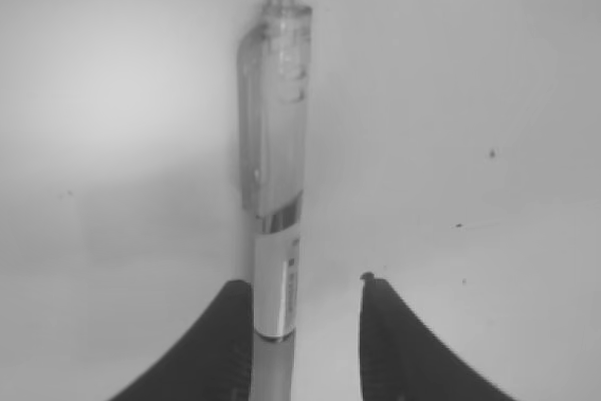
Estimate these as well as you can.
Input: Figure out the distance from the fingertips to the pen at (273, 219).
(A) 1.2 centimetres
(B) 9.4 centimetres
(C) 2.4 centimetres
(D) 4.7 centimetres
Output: (C) 2.4 centimetres
